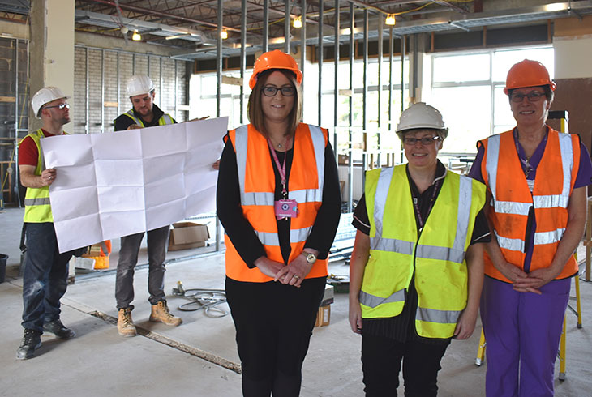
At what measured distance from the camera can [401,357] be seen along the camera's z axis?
2211 millimetres

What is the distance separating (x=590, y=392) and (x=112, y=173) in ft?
11.3

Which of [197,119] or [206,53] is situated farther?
[206,53]

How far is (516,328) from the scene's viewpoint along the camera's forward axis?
2400 millimetres

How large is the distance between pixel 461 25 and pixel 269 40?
4517 mm

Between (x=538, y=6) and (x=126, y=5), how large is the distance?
9152mm

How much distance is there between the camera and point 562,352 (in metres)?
3.39

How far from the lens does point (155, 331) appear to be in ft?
13.8

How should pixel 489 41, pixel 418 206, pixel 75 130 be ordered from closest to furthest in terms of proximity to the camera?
pixel 418 206, pixel 489 41, pixel 75 130

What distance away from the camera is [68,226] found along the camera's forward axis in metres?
3.74

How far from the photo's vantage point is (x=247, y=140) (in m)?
2.22

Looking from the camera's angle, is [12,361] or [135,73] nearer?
[12,361]

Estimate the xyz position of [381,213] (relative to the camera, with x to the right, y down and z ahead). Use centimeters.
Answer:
(34, 6, 215)

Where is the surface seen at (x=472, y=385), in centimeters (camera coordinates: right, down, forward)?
(109, 115, 332)

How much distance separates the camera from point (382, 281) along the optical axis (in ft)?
6.98

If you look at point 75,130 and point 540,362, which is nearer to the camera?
point 540,362

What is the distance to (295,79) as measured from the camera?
7.22ft

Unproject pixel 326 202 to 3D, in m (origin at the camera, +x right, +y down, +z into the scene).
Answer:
(0.13, 0.02, 2.29)

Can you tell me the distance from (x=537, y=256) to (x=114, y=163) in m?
2.88

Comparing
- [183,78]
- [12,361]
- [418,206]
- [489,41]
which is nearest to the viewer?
[418,206]

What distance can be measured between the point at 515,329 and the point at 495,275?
25 cm

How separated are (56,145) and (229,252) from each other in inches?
77.1

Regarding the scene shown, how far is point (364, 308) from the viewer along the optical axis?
2.17m
